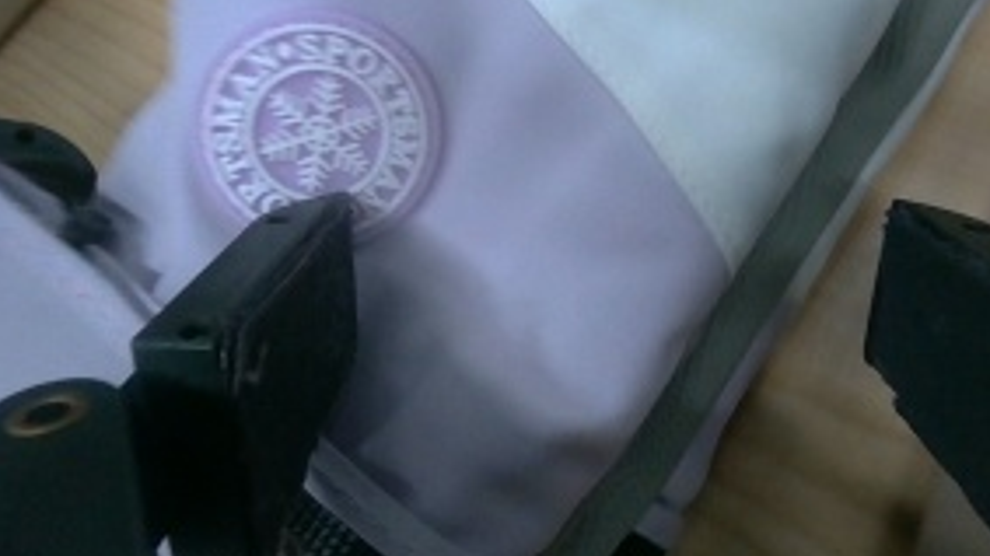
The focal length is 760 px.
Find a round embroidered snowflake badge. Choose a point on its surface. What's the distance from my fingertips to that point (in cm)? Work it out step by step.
Where the fingertips would meet: at (596, 271), depth ≈ 11.2 cm
Round embroidered snowflake badge: at (320, 127), depth ≈ 10.0 cm
Ahead = object depth - fingertip depth = 10.0 - 11.2 = -1.2 cm
Right of the fingertips ≈ -3.7 cm
Down from the fingertips ≈ -2.0 cm
Distance = √(ahead² + right² + down²) = √((-1.2)² + (-3.7)² + (-2.0)²) = 4.4 cm
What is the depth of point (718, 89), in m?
0.111
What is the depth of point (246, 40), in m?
0.099
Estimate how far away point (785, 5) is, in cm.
11.3
